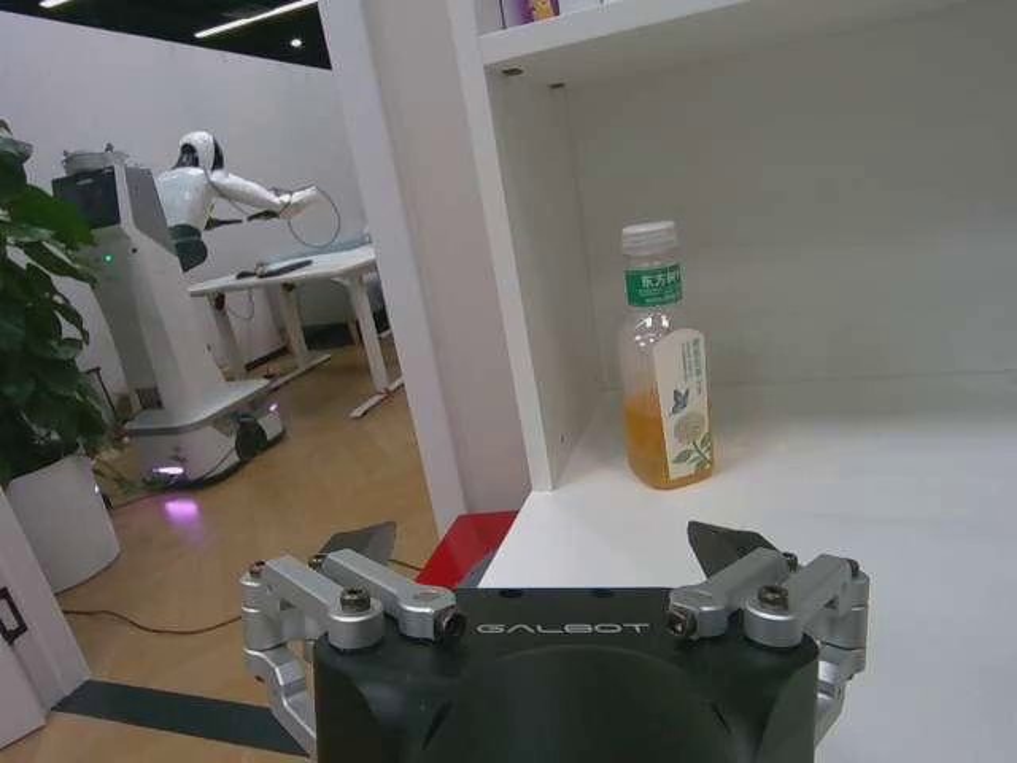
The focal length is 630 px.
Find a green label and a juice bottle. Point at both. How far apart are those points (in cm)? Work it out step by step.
Green label: pixel (655, 286), depth ≈ 45.7 cm
Juice bottle: pixel (669, 437), depth ≈ 47.8 cm
Offset in the image plane ≈ 11.3 cm
Depth offset = 47.8 − 45.7 = 2.1 cm
Total distance = √(offset in the image plane² + depth offset²) = √(11.3² + 2.1²) = 11.5 cm
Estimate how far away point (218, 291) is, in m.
3.239
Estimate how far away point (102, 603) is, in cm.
189.6
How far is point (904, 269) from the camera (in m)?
0.597
